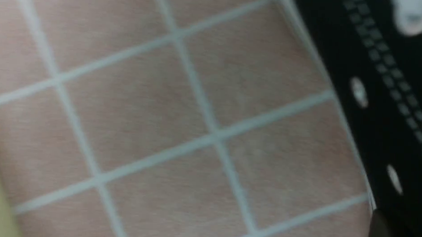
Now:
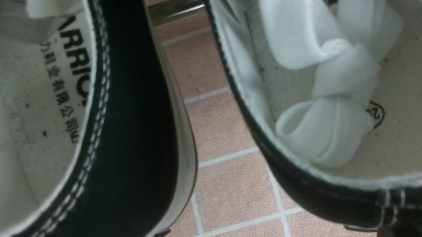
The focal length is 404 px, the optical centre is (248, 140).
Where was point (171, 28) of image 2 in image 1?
out of view
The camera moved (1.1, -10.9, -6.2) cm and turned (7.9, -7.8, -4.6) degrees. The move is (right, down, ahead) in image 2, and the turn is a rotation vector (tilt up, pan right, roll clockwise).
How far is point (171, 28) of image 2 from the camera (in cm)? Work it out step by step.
In image 1: out of view, so can't triangulate
Estimated depth ≈ 26.4 cm
